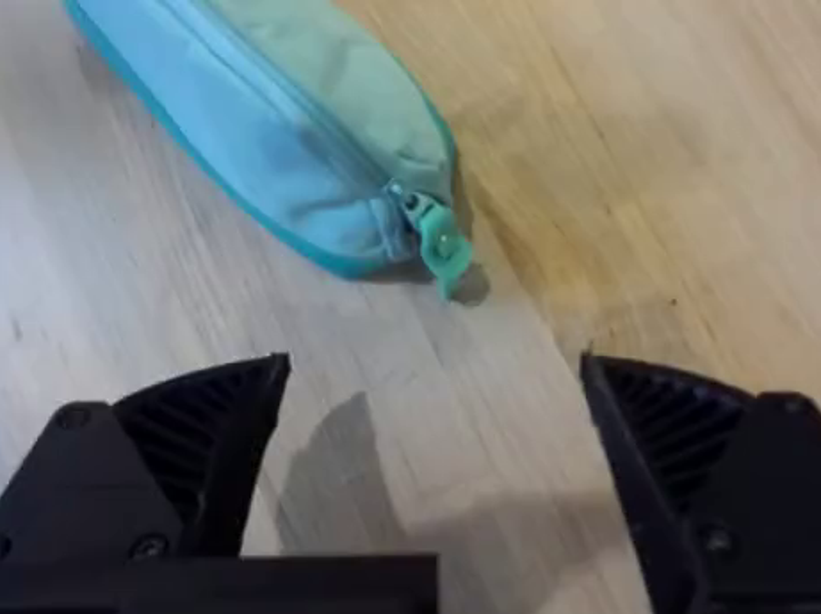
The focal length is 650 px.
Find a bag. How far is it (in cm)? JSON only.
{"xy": [292, 105], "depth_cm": 20.2}
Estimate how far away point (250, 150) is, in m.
0.230
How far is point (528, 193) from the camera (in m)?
0.282
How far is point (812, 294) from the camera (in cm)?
26.0
